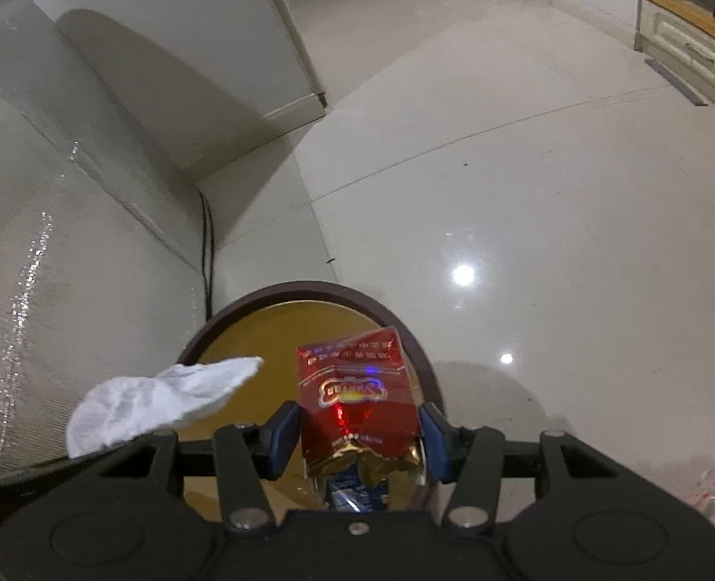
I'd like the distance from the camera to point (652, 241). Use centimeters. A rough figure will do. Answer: 49cm
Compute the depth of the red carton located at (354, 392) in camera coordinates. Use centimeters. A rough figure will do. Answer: 14cm
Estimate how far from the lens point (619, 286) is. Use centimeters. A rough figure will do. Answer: 48cm
